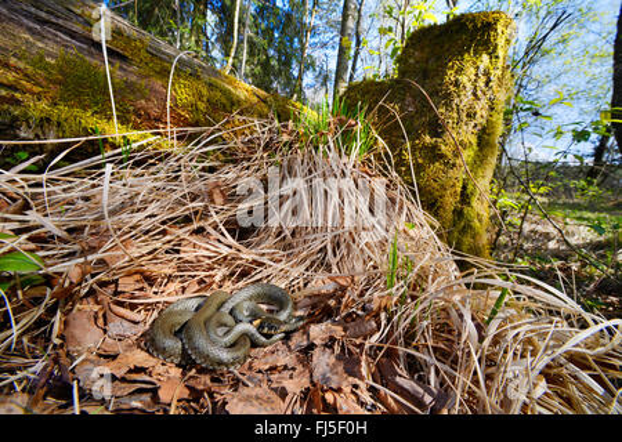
What distance separates the dry brown leaf located at (255, 402) from the small green plant located at (336, 127)?
They're about 56.3 cm apart.
Let me know the length of the coiled snake located at (221, 326).
23.2 cm.
Tell me how far into the scene the coiled snake located at (221, 326) sits, measured from the camera.
Roughly 48.5 cm from the viewpoint.
How far does the mossy log located at (459, 118) sit from the coiled snake located at (221, 326)?
About 68.5 cm.
